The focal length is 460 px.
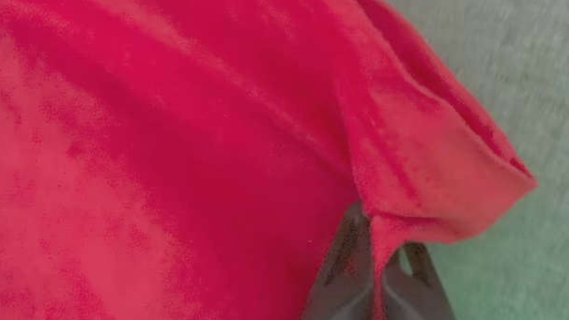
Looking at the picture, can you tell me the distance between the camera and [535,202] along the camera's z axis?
11.2 cm

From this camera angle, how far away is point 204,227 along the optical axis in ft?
0.367

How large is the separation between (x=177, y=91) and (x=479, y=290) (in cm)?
9.2

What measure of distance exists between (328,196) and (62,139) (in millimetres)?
65

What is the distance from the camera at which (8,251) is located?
0.381ft

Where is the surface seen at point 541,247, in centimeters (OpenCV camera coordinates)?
(6.6, 2.3, 11.1)

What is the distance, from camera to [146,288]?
108mm

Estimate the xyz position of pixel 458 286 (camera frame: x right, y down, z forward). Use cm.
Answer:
(4.4, 3.2, 11.4)

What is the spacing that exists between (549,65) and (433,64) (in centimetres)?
3.4

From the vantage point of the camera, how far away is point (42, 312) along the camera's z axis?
0.115m

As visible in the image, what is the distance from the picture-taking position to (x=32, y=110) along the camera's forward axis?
127mm

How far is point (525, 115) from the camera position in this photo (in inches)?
4.39

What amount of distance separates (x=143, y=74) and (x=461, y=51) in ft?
0.270

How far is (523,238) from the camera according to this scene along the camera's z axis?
0.112m

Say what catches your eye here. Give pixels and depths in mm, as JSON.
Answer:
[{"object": "garment", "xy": [55, 79], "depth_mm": 128}]
